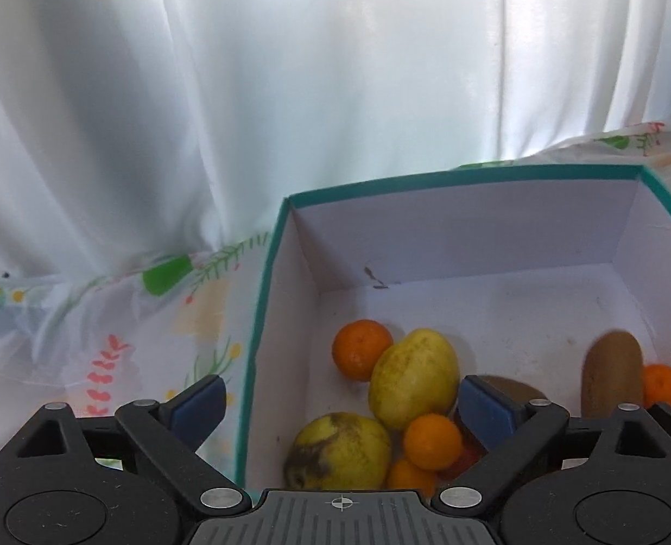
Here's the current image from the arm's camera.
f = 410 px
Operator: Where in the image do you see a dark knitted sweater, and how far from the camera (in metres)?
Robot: I don't see the dark knitted sweater anywhere in the frame.
Operator: Find the depth of the surface at <290, 192>. Give it in metres.
Robot: 0.410 meters.
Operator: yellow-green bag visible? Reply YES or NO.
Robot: NO.
Operator: The yellow-green fruit at pixel <414, 378> is how far from the surface at <382, 157>? Give it in metres.
Robot: 0.263 meters.
Operator: Would you say the spotty yellow fruit at pixel <340, 453> sits under 0.5 meters away from the camera? Reply YES or NO.
Robot: YES.
Operator: Point to a flowery cloth.
Robot: <68, 336>
